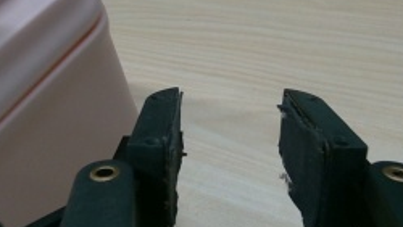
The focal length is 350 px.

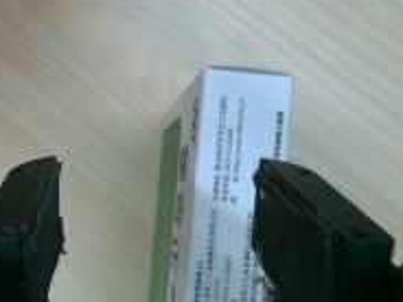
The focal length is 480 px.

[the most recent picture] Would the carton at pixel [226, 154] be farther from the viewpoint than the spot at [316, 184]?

Yes.

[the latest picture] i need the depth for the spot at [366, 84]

Approximately 265 mm.

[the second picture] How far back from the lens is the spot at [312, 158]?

Approximately 257 mm.

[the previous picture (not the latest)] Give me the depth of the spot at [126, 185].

Approximately 67 mm.

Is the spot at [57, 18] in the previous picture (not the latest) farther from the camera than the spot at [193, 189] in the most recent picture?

No.

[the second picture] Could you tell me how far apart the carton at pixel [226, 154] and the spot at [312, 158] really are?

Approximately 118 mm.

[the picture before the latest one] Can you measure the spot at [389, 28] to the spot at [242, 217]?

Approximately 220 mm.

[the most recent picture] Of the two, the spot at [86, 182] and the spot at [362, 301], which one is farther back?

The spot at [86, 182].

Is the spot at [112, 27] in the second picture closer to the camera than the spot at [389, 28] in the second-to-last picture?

Yes.

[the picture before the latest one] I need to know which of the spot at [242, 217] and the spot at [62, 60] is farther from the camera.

The spot at [242, 217].

